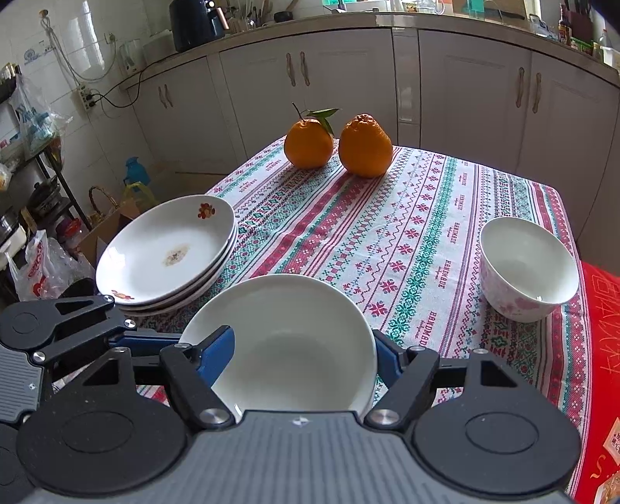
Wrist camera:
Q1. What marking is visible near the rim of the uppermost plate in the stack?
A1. The uppermost plate bears a small red and orange floral design near its rim.

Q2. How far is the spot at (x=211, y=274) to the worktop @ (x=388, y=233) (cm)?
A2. 19.9 centimeters

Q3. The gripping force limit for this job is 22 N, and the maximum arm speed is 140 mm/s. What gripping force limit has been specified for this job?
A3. The specified gripping force limit is 22 N.

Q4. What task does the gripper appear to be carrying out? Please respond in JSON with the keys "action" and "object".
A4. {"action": "grasping or handling", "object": "white bowl"}

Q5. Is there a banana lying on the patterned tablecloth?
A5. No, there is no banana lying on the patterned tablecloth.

